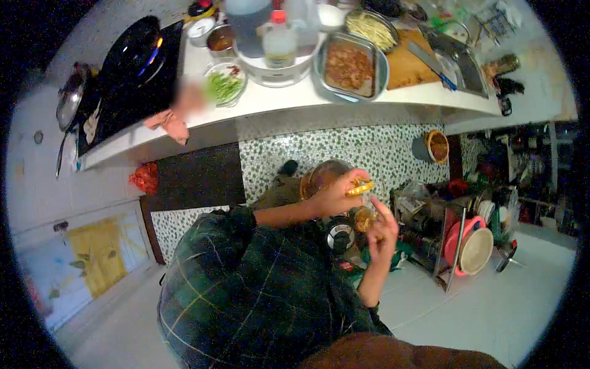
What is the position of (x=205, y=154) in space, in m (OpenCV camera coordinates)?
(-0.683, -0.188, 1.303)

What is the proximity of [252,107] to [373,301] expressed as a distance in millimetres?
686

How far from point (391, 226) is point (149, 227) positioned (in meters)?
1.740

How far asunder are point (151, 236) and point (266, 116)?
4.679 ft

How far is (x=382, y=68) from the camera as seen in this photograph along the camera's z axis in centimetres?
49.6

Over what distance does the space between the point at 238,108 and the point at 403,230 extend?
1238 mm

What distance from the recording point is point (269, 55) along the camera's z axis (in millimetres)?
394

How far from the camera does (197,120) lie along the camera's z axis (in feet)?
1.939

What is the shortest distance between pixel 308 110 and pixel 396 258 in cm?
119.6

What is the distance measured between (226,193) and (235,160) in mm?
283

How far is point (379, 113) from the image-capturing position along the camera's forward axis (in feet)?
4.449

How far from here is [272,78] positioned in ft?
1.766

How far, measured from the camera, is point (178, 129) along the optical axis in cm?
57.1

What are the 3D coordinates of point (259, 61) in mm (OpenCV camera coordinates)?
(-107, -337, 461)

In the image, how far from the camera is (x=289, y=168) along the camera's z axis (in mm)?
1352

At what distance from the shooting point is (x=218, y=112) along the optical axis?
1.941 ft

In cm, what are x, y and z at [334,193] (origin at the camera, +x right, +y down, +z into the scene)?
(6.9, 2.5, 33.8)

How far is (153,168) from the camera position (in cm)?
112.3
